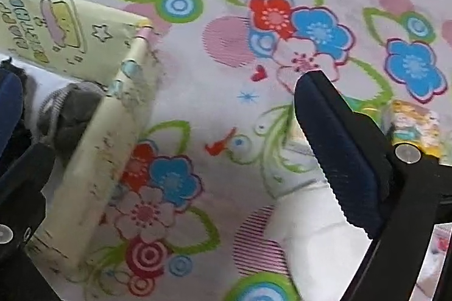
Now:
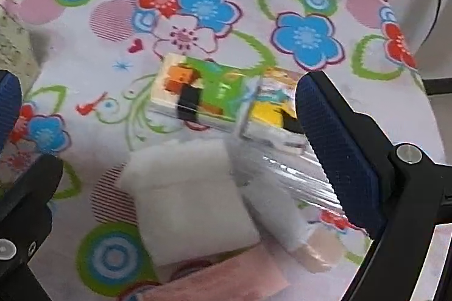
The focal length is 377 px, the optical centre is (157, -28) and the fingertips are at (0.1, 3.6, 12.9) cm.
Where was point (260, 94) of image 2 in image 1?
[396, 131]
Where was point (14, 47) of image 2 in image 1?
[147, 85]
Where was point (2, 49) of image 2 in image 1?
[139, 91]
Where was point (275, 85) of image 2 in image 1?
[407, 121]
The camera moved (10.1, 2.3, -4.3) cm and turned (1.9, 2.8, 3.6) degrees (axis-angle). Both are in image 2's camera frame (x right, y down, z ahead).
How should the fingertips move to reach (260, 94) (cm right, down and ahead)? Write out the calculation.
Match in image 1: (396, 131)
Lens distortion: too large to triangulate
Depth ≈ 27.1 cm
Right of the camera ≈ 8.0 cm
Down from the camera ≈ 9.4 cm
From the fingertips = (right, down, depth) − fingertips = (8.0, 9.4, 27.1) − (0.1, 3.6, 12.9) = (7.9, 5.8, 14.2) cm
Would closing now pinch that exact spot? no
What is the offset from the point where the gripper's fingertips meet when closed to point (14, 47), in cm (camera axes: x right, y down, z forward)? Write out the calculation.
Match in image 1: (147, 85)
Lens distortion: too large to triangulate
Depth ≈ 28.1 cm
Right of the camera ≈ -11.4 cm
Down from the camera ≈ 6.0 cm
From the fingertips = (right, down, depth) − fingertips = (-11.4, 6.0, 28.1) − (0.1, 3.6, 12.9) = (-11.5, 2.4, 15.2) cm
Would closing now pinch that exact spot? no
